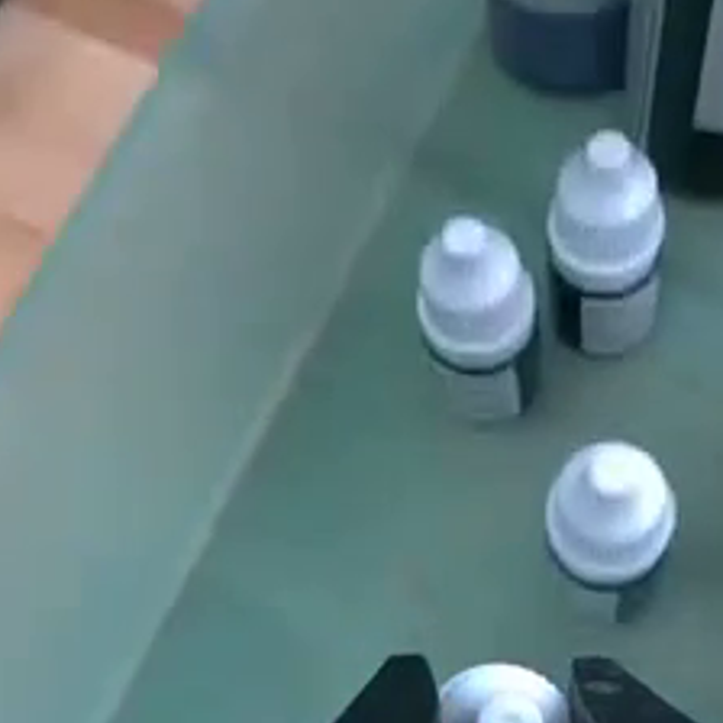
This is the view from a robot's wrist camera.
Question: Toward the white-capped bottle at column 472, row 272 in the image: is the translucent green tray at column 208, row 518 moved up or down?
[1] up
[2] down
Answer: 1

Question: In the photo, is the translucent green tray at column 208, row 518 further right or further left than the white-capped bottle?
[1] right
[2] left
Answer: 2

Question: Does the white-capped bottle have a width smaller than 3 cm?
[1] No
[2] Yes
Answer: 2

